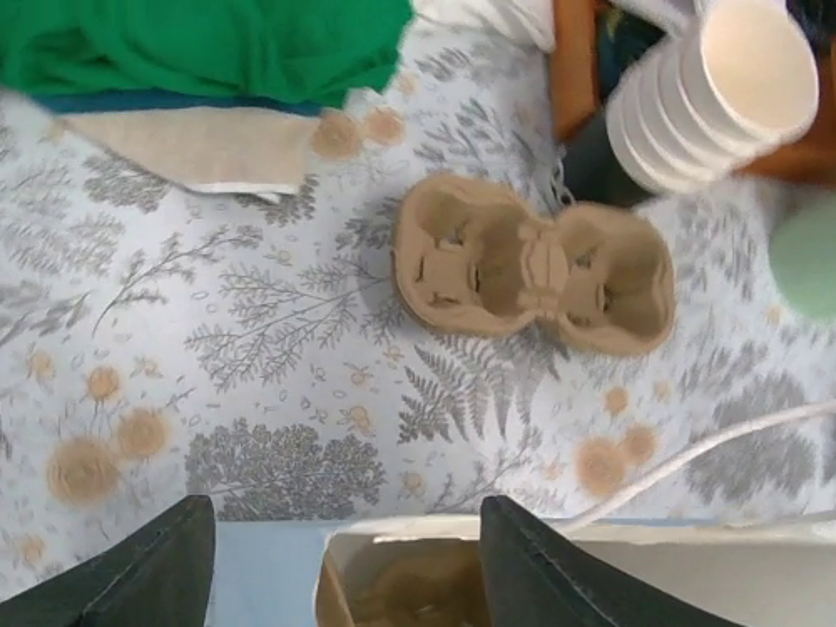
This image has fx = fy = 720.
Would moving the beige napkin @ (x=213, y=149) left or right bring it to the horizontal centre of the image?
=> right
Compared to the beige napkin @ (x=213, y=149), is the green cloth @ (x=291, y=50) down or up on screen?
=> up
Keeping the camera still, which direction would the green cloth @ (x=291, y=50) have to move to be centred left-to-right in the image? Answer left or right.
=> right
Fingers open to 3 inches. Is the beige napkin @ (x=213, y=149) too wide for them? Return a boolean.
=> false
